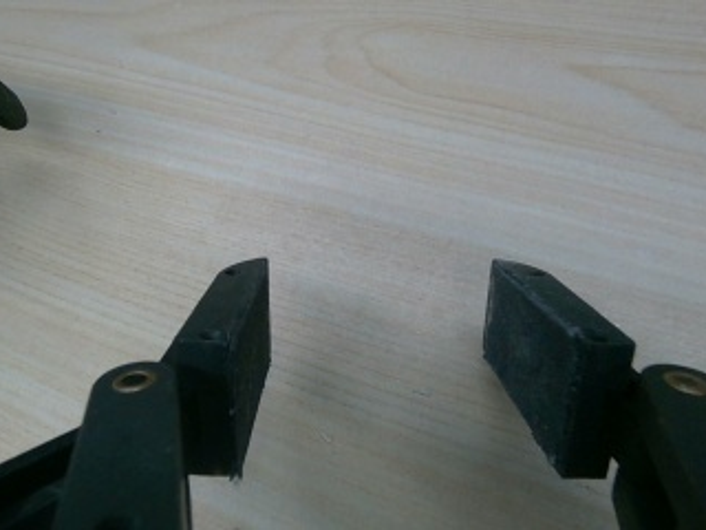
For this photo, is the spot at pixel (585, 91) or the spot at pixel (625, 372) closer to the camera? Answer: The spot at pixel (625, 372).
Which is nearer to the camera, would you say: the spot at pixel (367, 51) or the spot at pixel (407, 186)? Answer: The spot at pixel (407, 186).
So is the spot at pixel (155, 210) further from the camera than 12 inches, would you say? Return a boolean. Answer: False
